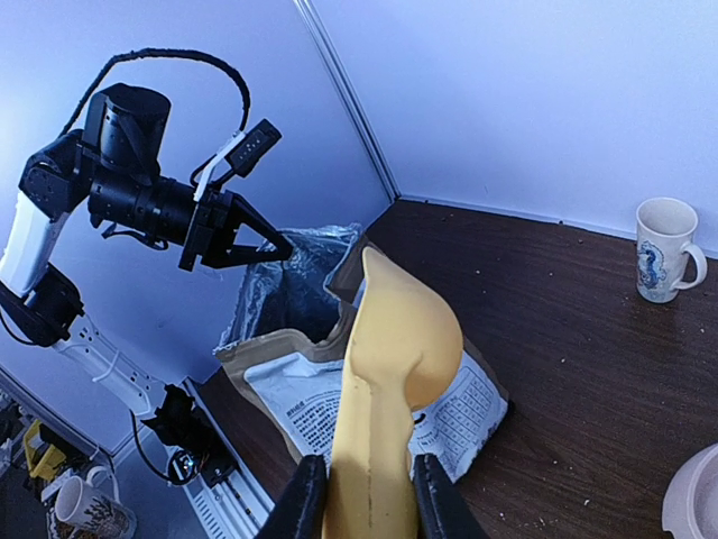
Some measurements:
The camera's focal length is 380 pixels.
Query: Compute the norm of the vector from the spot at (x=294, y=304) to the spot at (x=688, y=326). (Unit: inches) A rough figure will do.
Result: Close to 21in.
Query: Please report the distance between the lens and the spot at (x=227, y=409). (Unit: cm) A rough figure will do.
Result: The spot at (x=227, y=409) sits about 67cm away.
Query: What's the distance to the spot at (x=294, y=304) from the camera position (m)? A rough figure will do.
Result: Its depth is about 0.38m.
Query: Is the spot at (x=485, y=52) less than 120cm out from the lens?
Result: Yes.
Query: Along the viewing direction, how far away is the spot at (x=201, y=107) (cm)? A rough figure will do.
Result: Estimated at 68cm.
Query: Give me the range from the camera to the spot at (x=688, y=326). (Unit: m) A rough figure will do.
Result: It's roughly 0.41m from the lens.
